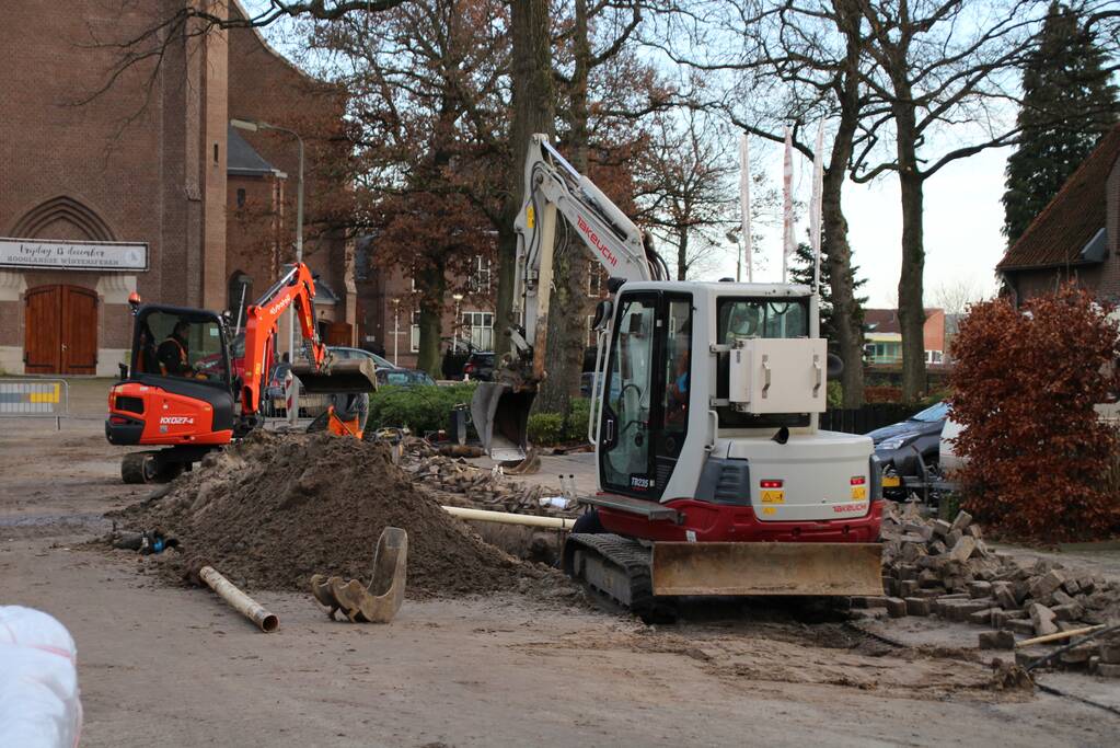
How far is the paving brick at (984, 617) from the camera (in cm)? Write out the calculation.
Endpoints: (968, 620), (1004, 620)
Actual size ≈ 27.8 cm
Size in pixels = 1004 − 968 = 36 px
Focal length ≈ 1300 px
Distance from the camera = focal length × actual size / size in pixels = 1300 × 27.8 / 36 = 1003.9 cm
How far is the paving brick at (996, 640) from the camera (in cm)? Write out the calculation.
Endpoints: (978, 640), (1015, 640)
Actual size ≈ 26.6 cm
Size in pixels = 1015 − 978 = 37 px
Distance from the camera = focal length × actual size / size in pixels = 1300 × 26.6 / 37 = 934.6 cm
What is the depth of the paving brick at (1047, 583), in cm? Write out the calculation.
Endpoints: (1031, 597), (1062, 570)
Actual size ≈ 31.6 cm
Size in pixels = √((1062 − 1031)² + (597 − 570)²) = 41 px
Distance from the camera = focal length × actual size / size in pixels = 1300 × 31.6 / 41 = 1002.0 cm
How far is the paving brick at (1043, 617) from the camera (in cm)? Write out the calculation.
Endpoints: (1035, 602), (1044, 635)
Actual size ≈ 25.0 cm
Size in pixels = √((1044 − 1035)² + (635 − 602)²) = 34 px
Distance from the camera = focal length × actual size / size in pixels = 1300 × 25.0 / 34 = 955.9 cm
